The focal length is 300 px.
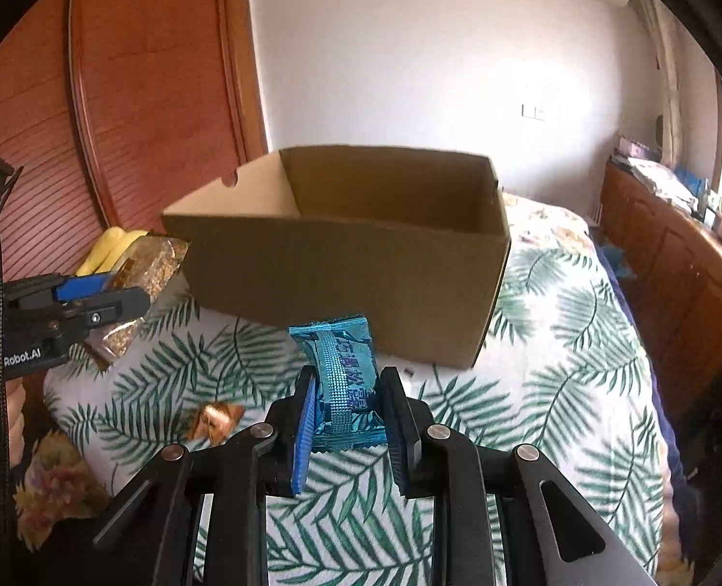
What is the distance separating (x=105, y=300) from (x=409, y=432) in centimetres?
16.0

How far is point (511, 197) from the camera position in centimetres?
117.7

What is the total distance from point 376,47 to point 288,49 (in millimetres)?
660

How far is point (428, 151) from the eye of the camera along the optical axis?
0.342 m

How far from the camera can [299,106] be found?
1.873 meters

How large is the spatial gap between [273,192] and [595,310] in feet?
1.492

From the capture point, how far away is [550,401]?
198mm

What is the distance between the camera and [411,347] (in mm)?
235

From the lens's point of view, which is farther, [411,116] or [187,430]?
[411,116]

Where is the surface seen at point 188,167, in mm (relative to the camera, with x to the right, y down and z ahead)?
(-636, -473, 903)

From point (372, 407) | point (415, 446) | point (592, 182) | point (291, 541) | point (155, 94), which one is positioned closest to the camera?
point (415, 446)

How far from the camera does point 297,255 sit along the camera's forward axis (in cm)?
20.9

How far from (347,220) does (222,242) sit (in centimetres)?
11.7

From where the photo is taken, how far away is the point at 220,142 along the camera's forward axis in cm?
102.1

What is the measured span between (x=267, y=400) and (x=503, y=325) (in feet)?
0.744

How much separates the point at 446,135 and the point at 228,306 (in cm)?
192.0

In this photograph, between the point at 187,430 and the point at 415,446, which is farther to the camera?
the point at 187,430

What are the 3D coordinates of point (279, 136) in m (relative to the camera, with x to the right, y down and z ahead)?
(-0.638, -1.252, 2.077)

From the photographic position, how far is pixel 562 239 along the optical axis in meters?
0.911

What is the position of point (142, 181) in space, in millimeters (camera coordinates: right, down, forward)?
(-702, -367, 727)

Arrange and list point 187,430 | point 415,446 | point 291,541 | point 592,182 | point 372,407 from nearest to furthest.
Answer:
point 415,446 < point 372,407 < point 291,541 < point 187,430 < point 592,182

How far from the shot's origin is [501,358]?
23.9 centimetres

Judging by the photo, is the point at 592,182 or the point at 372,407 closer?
the point at 372,407
